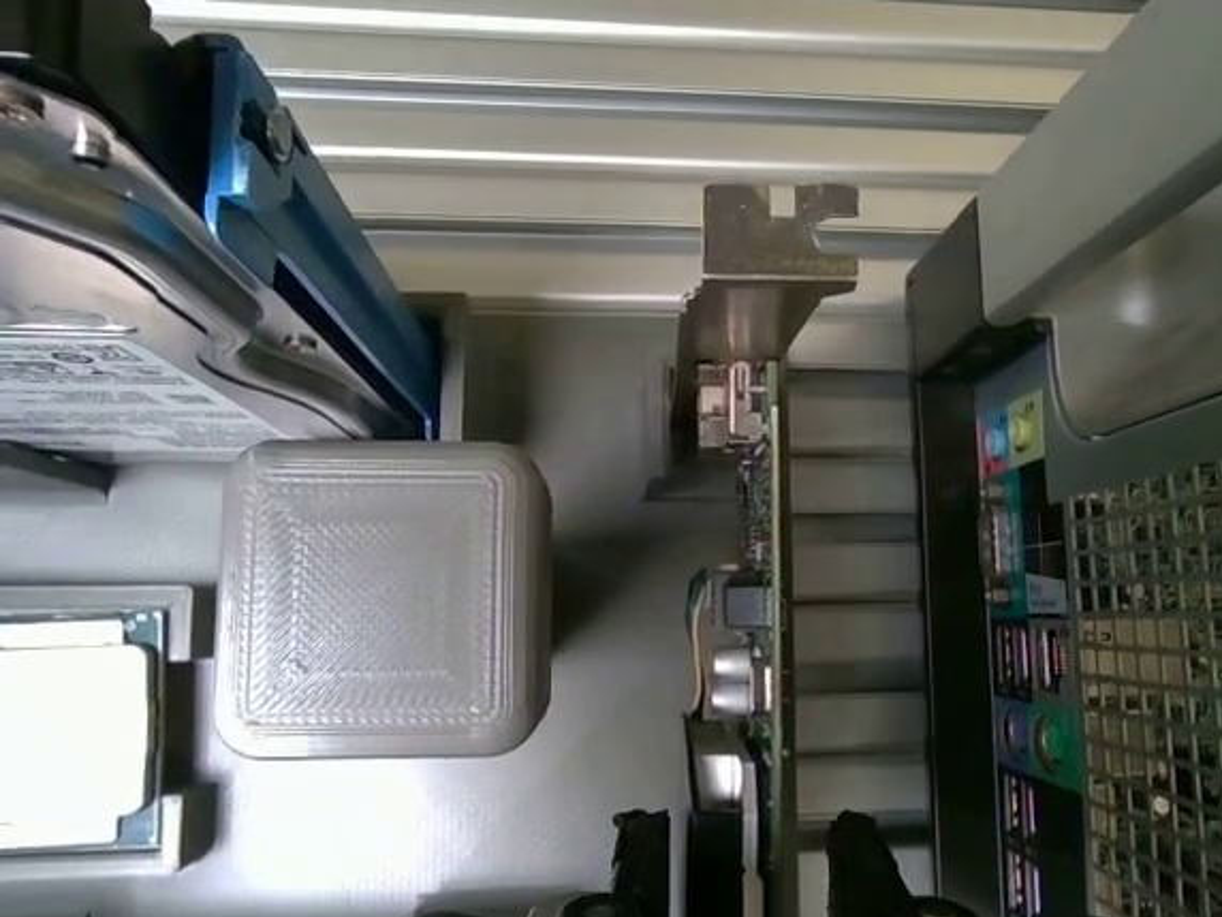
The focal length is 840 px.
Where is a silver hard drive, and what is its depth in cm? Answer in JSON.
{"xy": [118, 321], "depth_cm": 10.8}
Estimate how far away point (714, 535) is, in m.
0.218
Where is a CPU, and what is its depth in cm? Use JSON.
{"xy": [67, 738], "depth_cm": 18.9}
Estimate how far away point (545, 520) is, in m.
0.080
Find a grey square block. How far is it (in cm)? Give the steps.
Location: (385, 601)
Opposite edges: (216, 600), (550, 600)
Apparent size = 550 - 216 = 334 px
Actual size ~ 2.9 cm
Depth = focal length * actual size / apparent size = 840 * 2.9 / 334 = 7.3 cm
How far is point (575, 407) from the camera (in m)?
0.220
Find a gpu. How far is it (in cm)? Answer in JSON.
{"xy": [757, 623], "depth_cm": 14.0}
